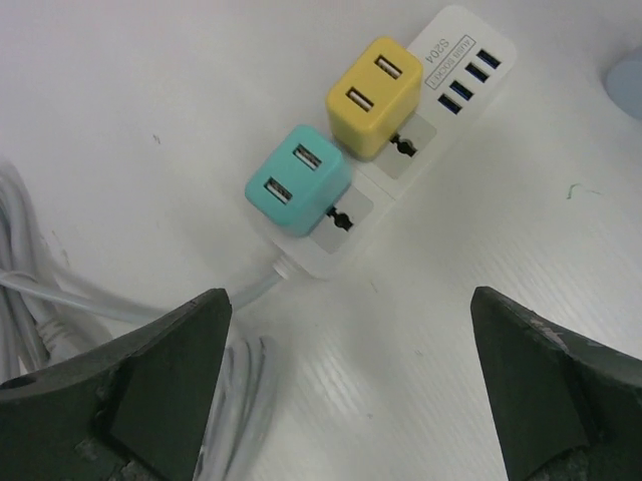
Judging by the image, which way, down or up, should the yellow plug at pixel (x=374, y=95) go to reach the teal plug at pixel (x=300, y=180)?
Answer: Down
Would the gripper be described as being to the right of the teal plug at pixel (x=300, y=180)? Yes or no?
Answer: Yes
